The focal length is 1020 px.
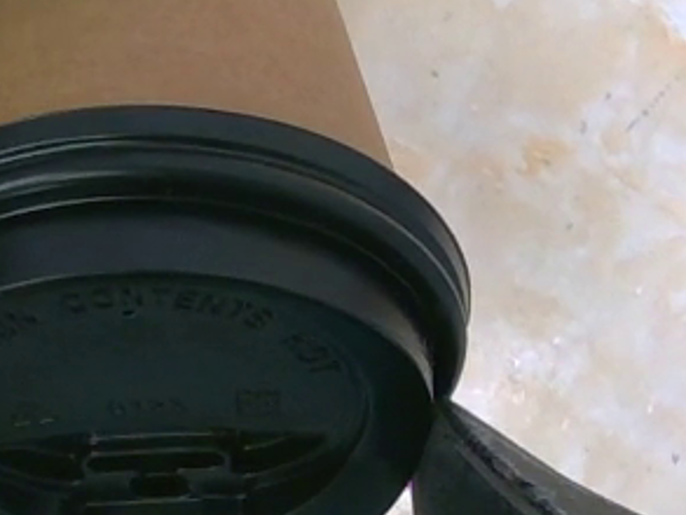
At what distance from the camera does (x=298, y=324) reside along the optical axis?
115mm

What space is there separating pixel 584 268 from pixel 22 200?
0.248 metres

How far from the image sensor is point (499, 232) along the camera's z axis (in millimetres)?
329

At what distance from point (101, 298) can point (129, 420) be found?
0.022 meters

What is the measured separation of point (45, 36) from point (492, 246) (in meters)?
0.216

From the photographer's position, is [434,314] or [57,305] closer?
[57,305]

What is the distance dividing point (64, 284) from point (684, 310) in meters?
0.265

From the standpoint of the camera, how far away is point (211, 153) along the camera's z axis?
0.112m

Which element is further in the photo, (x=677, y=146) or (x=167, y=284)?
(x=677, y=146)

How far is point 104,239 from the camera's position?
0.108 metres

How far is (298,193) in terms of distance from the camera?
0.115 metres

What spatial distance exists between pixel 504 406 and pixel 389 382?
0.215m

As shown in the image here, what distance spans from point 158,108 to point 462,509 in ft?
0.195

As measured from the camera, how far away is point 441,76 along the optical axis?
323 mm

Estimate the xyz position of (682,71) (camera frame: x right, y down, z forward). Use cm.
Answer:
(10.1, -5.6, 32.7)

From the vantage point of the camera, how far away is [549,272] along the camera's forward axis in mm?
331

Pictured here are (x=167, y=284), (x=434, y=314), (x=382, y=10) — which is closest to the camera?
(x=167, y=284)

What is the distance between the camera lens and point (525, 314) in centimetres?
33.2

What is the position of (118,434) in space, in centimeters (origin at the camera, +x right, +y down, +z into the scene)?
(-2.8, 2.2, 12.5)

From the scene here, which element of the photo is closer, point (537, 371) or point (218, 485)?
point (218, 485)

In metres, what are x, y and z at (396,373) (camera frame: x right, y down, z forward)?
(0.006, 0.014, 0.125)

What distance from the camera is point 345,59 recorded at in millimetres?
153

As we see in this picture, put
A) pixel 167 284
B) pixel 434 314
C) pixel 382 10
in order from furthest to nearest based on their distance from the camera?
pixel 382 10 > pixel 434 314 > pixel 167 284
